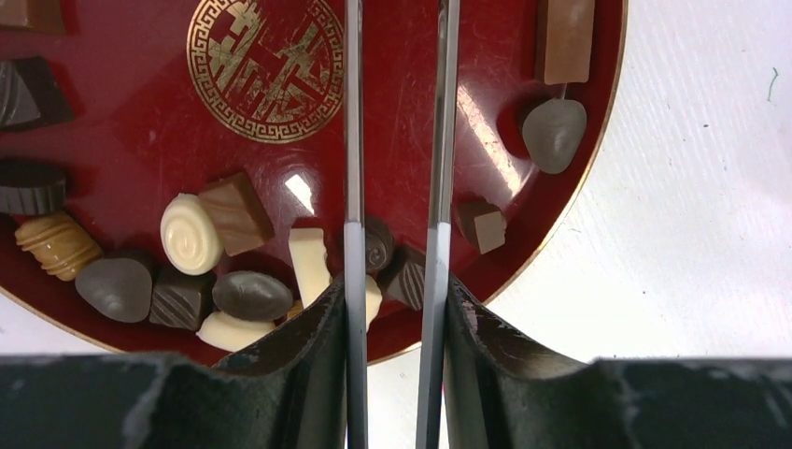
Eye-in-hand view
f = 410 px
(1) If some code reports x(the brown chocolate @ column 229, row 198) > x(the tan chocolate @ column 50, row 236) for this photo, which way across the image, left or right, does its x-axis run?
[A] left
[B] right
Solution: [B] right
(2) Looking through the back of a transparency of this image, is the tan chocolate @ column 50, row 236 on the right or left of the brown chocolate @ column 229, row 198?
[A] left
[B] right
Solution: [B] right
